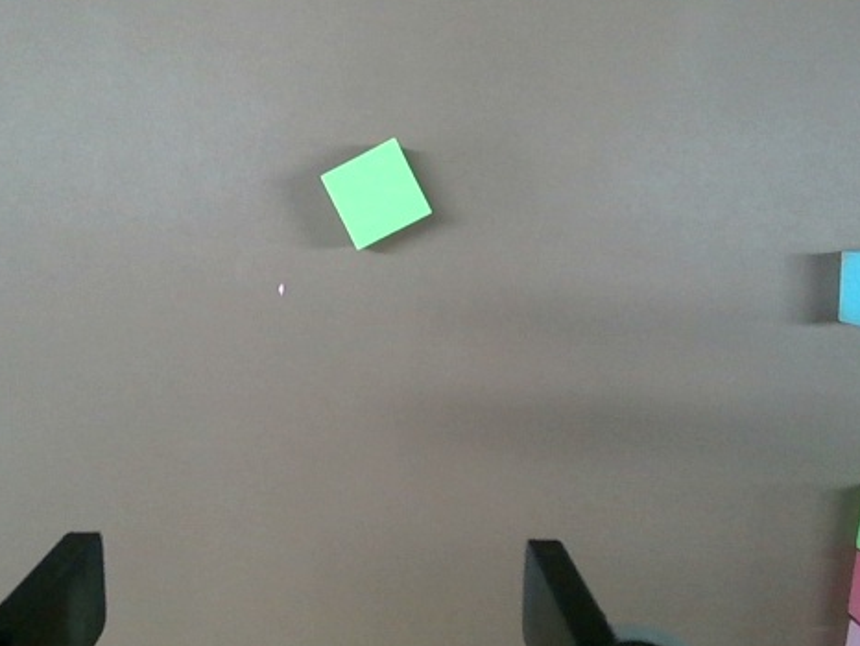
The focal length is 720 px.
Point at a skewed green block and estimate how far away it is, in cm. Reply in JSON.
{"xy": [377, 194], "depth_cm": 51.9}
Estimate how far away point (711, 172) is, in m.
0.58
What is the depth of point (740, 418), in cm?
60.6
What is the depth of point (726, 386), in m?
0.60
